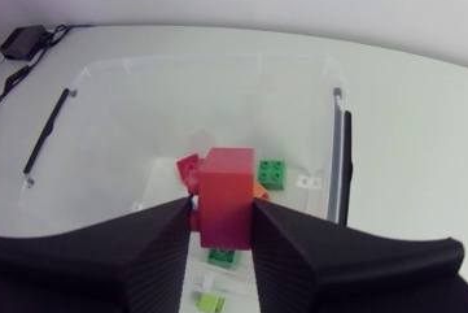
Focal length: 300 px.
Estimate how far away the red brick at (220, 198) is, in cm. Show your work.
Physical span: about 2.0 cm
Edges: (197, 198), (254, 198)
Span in pixels = 254 - 197 = 57 px
Distance from the camera = focal length * physical span / span in pixels = 300 * 2.0 / 57 = 10.5 cm
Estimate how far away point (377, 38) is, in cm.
44.0
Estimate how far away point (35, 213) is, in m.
0.230
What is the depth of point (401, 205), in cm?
30.1
